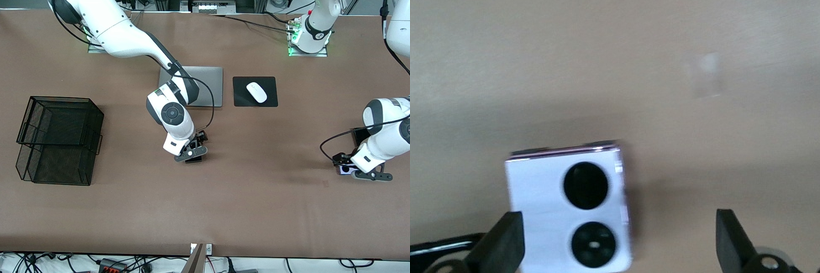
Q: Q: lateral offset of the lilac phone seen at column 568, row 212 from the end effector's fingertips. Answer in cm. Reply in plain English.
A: Seen from the wrist camera, the lilac phone seen at column 568, row 212 is offset from the fingertips by 3.8 cm to the left.
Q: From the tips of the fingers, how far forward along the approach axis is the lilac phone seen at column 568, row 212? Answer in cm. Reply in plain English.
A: Along the gripper's pointing direction, the lilac phone seen at column 568, row 212 lies ahead of the fingertips by 4.8 cm.
